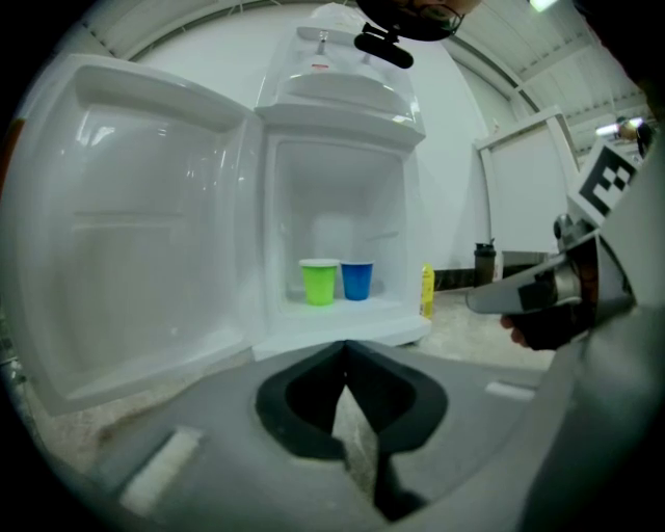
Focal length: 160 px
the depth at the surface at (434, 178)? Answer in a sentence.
From the lens, the surface at (434, 178) is about 0.566 meters away.

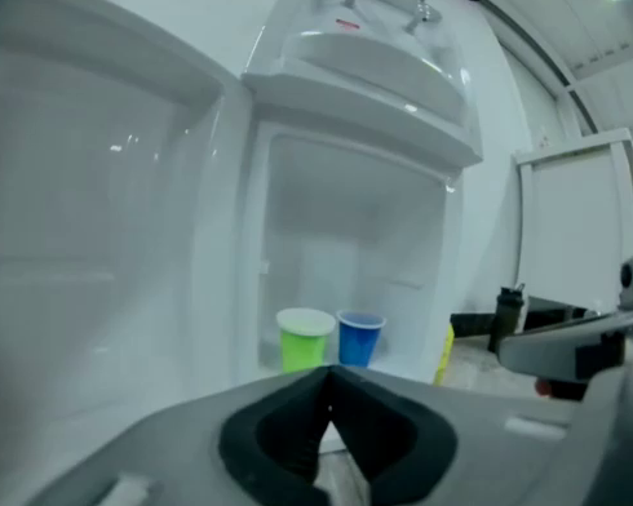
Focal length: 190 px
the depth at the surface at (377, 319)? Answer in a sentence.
From the lens, the surface at (377, 319) is about 0.260 meters away.

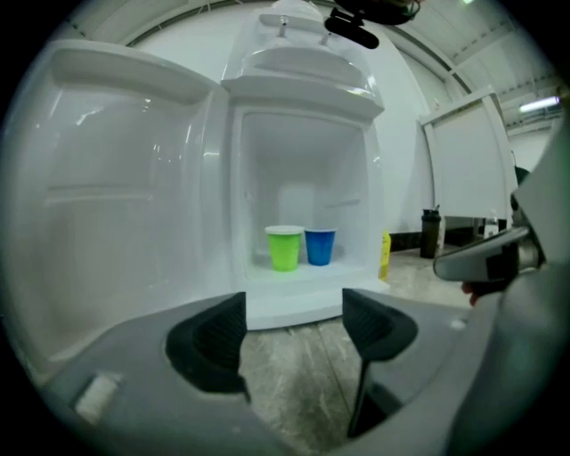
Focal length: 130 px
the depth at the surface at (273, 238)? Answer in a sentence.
From the lens, the surface at (273, 238) is about 0.221 meters away.

